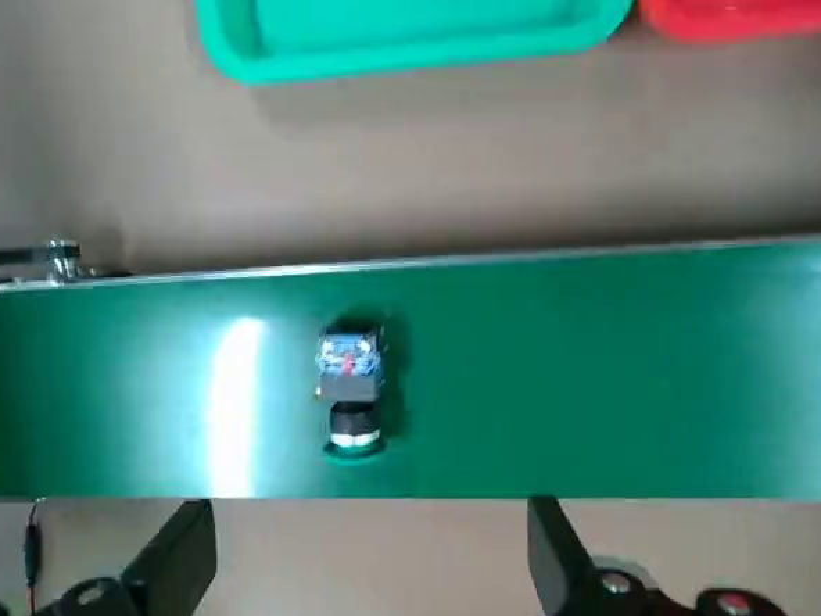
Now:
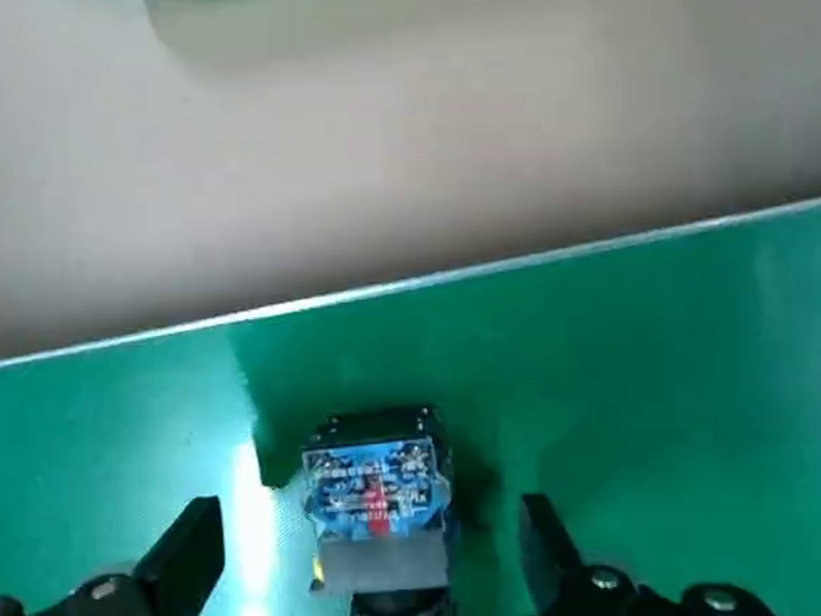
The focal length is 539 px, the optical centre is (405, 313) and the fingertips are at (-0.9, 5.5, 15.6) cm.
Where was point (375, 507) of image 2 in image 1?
[346, 364]
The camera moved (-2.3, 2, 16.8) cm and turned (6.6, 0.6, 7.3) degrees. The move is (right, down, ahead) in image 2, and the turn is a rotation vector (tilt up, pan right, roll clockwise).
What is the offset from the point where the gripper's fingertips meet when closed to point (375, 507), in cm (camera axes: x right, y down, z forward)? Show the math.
Same point in image 1: (346, 364)
Lens distortion: small
Corrected for the turn = (346, 364) rotated by (-6.6, -0.6, -7.3) degrees = (350, 435)
Disparity in y = 435 − 507 = -72 px
Pixels from centre = 435 − 313 = 122 px
Depth = (focal length × move down − pixels from centre × move ahead) / disparity = (539 × 2 − 122 × 16.8) / (-72) = (1078 − 2049.6) / (-72) = -971.6 / (-72) = 13.5 cm
Right of the camera = (x − centre x) × depth / focal length = (375 − 405) × 13.5 / 539 = -0.8 cm
Down from the camera = (y − centre y) × depth / focal length = (507 − 313) × 13.5 / 539 = 4.9 cm
From the fingertips = (right, down, depth) − fingertips = (-0.8, 4.9, 13.5) − (-0.9, 5.5, 15.6) = (0.1, -0.6, -2.1) cm
Would the fingertips close on that exact spot? yes
